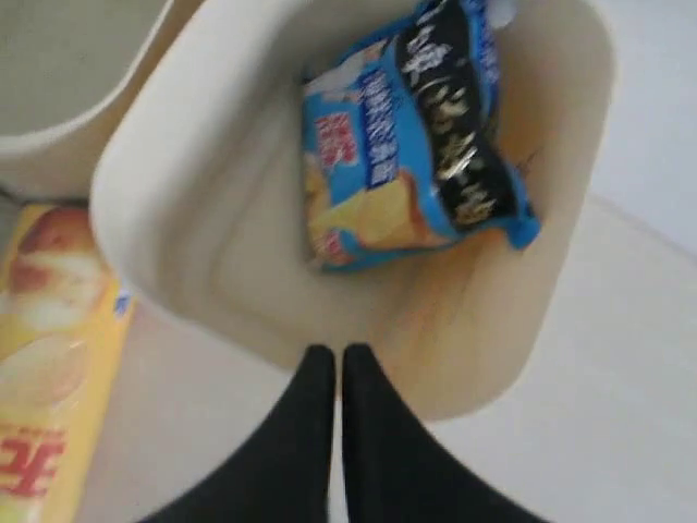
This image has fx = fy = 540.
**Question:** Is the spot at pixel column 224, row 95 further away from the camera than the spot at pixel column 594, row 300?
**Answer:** No

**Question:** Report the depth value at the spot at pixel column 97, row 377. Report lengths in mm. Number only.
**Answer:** 267

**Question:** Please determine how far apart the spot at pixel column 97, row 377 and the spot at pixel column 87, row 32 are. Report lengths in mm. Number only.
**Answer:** 237

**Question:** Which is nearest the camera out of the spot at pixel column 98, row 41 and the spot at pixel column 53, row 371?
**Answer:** spot at pixel column 53, row 371

